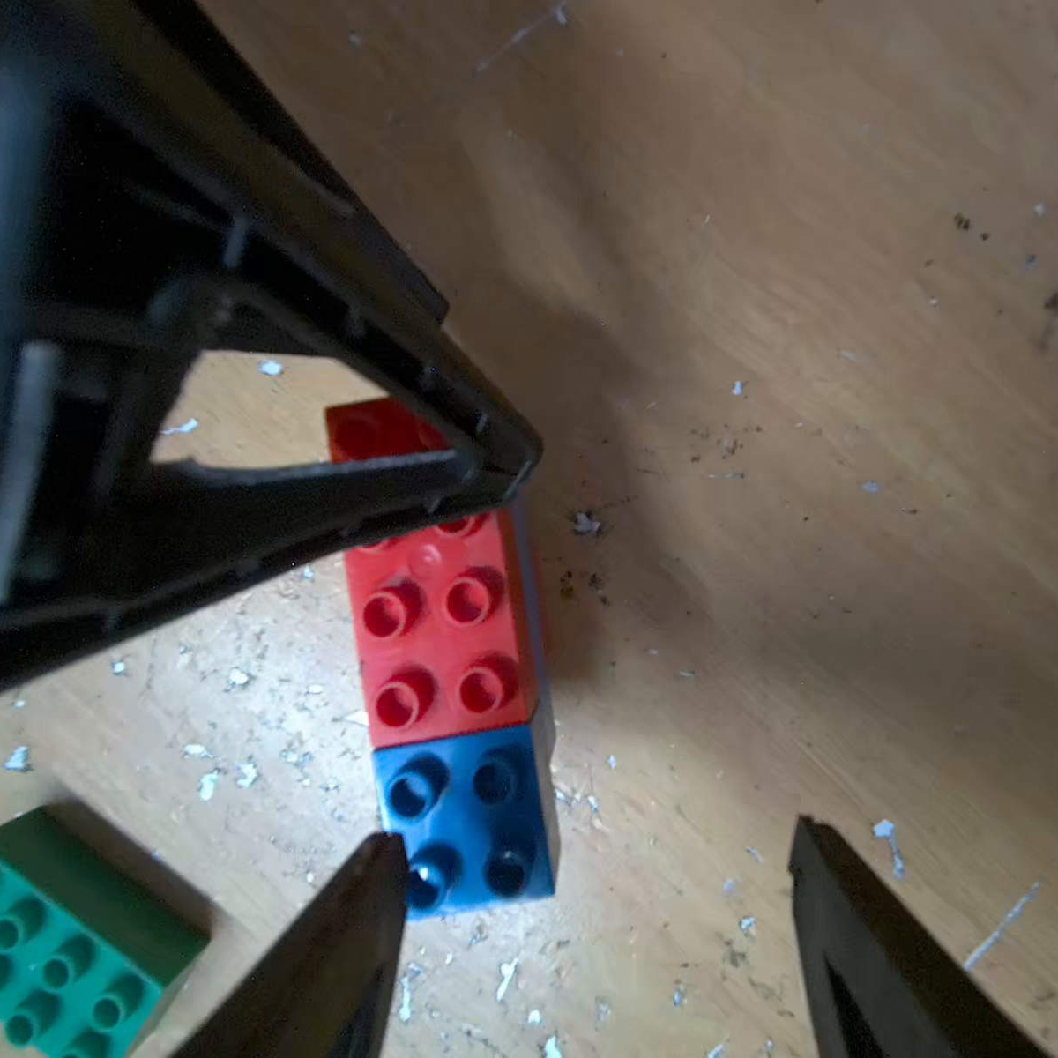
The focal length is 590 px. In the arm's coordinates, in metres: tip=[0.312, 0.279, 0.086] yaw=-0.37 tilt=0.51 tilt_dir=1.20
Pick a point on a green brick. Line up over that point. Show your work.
Green brick: pixel (54, 945)
Going straight down, the gripper lands at: (587, 728)
Offset right in the picture ≈ -0.140 m
Offset up in the picture ≈ -0.049 m
Picture right, in the arm's axes = (cos(yaw), sin(yaw)) = (cos(-0.37), sin(-0.37)) = (0.932, -0.362)
Picture up, in the arm's axes = (-sin(yaw), cos(yaw)) = (0.362, 0.932)
Move = offset right · picture right + offset up · picture up = -0.140 · (0.932, -0.362) + (-0.049) · (0.362, 0.932) = (-0.148, 0.005) m
New position = tip + move = (0.312, 0.279) + (-0.148, 0.005) = (0.164, 0.284) m
Length of the move = √((-0.148)² + 0.005²) = 0.148 m
Already lined up (within 0.02 m)? 0.148 ≥ 0.02, so no
